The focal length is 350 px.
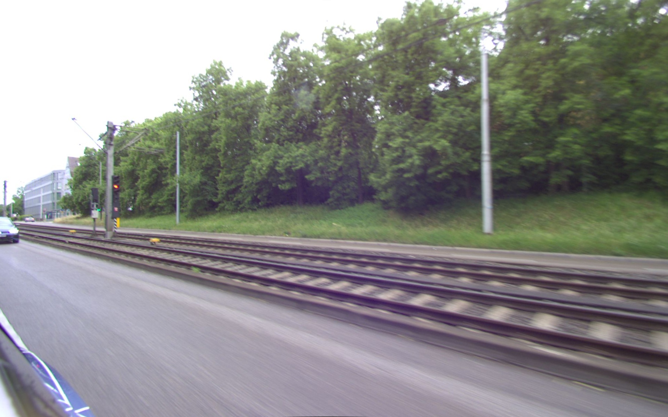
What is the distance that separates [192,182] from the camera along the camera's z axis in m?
38.5

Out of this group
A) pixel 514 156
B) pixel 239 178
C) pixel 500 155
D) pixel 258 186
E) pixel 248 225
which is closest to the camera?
pixel 514 156

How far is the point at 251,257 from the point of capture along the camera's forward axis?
1200 centimetres

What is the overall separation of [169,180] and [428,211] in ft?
103

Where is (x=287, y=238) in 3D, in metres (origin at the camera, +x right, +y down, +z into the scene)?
(-3.06, 2.26, 25.76)

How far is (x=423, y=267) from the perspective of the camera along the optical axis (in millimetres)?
10155

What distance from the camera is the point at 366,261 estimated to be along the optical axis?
1151cm

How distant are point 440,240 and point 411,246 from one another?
1.55 m

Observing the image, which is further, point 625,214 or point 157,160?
point 157,160

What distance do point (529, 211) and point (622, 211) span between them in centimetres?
387

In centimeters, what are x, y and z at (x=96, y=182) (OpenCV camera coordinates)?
(-4283, -440, 6412)

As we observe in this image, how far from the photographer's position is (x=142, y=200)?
49.8m

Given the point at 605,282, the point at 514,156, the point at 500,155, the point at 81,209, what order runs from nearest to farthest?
the point at 605,282 → the point at 514,156 → the point at 500,155 → the point at 81,209

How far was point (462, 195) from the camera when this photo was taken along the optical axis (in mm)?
33479

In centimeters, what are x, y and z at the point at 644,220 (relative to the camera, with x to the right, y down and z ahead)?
(1388, 55, 1528)

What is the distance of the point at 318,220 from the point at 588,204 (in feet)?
58.4

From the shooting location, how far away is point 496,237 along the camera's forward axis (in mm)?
16942

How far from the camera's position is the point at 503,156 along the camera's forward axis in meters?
19.2

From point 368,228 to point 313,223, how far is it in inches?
234

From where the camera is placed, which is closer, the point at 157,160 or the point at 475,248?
the point at 475,248

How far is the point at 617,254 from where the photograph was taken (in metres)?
13.5

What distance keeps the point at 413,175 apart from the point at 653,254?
1082cm
